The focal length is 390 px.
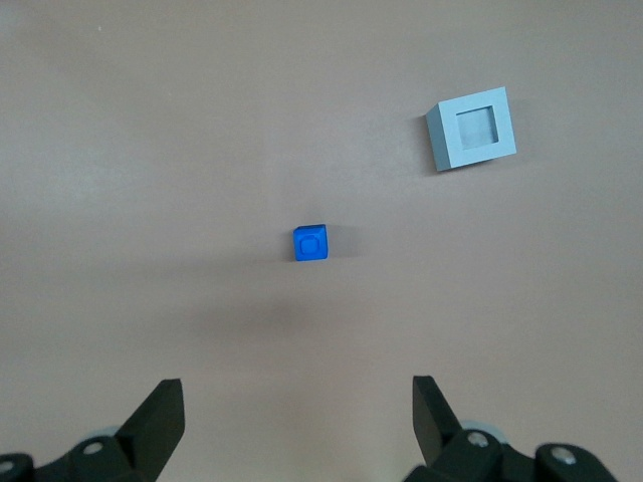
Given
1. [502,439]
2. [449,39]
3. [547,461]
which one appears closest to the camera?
[547,461]

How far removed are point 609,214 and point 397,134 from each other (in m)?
0.354

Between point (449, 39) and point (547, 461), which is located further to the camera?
point (449, 39)

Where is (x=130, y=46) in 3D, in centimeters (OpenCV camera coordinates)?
(-30.7, -30.6, 60.0)

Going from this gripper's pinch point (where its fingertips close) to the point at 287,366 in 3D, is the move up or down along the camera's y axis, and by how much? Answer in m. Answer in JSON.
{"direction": "down", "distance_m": 0.155}

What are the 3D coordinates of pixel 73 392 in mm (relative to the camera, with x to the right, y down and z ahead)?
(-439, 262, 667)

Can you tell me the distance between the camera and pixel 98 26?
0.599 m

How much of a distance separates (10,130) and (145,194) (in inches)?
9.53

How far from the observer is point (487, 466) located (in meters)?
0.086

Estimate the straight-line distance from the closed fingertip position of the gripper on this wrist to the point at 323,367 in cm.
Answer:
51.4

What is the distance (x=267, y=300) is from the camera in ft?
2.088

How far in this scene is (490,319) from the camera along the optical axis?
62.5 cm

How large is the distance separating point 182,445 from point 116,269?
32.6 centimetres

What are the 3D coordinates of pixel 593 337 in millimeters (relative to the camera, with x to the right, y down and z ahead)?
(433, 156, 621)

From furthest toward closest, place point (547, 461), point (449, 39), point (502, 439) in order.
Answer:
point (502, 439) > point (449, 39) > point (547, 461)

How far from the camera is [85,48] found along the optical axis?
603mm

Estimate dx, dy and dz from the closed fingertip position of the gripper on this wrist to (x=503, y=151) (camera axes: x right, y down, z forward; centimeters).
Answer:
(25.1, -17.6, 36.8)

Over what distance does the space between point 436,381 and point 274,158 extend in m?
0.450

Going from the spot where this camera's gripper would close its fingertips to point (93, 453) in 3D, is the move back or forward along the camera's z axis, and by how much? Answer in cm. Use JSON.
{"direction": "back", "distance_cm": 6.0}

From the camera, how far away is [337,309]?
2.078 ft

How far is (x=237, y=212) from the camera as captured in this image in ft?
2.044

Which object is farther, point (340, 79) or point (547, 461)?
point (340, 79)

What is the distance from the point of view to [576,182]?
1.954 ft

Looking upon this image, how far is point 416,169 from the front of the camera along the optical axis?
1.983ft

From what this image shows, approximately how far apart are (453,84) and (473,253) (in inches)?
10.37

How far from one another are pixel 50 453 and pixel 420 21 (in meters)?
0.956

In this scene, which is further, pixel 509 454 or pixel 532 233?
pixel 532 233
